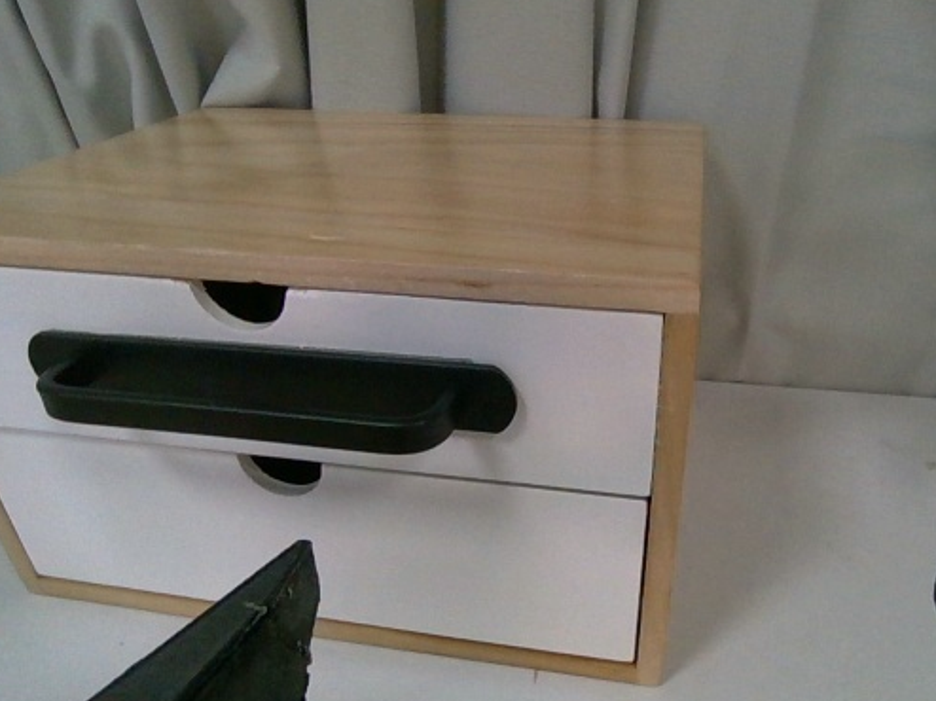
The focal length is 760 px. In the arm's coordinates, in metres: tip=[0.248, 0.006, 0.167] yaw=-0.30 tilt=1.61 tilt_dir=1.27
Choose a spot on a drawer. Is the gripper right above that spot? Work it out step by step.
Drawer: pixel (578, 391)
Spot straight below the gripper: below the picture
Error right in the picture ≈ 0.002 m
Error up in the picture ≈ 0.167 m
Picture right, in the arm's axes = (cos(yaw), sin(yaw)) = (cos(-0.30), sin(-0.30)) = (0.955, -0.296)
Picture up, in the arm's axes = (-sin(yaw), cos(yaw)) = (0.296, 0.955)
Move = error right × picture right + error up × picture up = 0.002 × (0.955, -0.296) + 0.167 × (0.296, 0.955) = (0.051, 0.159) m
New position = tip + move = (0.248, 0.006) + (0.051, 0.159) = (0.299, 0.165) m
Distance to move = √(0.051² + 0.159²) = 0.167 m
Lined up (within 0.02 m)? 0.167 ≥ 0.02, so no
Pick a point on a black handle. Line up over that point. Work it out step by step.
Black handle: pixel (268, 391)
Spot straight below the gripper: below the picture
Error right in the picture ≈ -0.117 m
Error up in the picture ≈ 0.175 m
Picture right, in the arm's axes = (cos(yaw), sin(yaw)) = (cos(-0.30), sin(-0.30)) = (0.955, -0.296)
Picture up, in the arm's axes = (-sin(yaw), cos(yaw)) = (0.296, 0.955)
Move = error right × picture right + error up × picture up = -0.117 × (0.955, -0.296) + 0.175 × (0.296, 0.955) = (-0.060, 0.202) m
New position = tip + move = (0.248, 0.006) + (-0.060, 0.202) = (0.188, 0.208) m
Distance to move = √((-0.060)² + 0.202²) = 0.211 m
Lined up to begin with (within 0.02 m)? 0.211 ≥ 0.02, so no
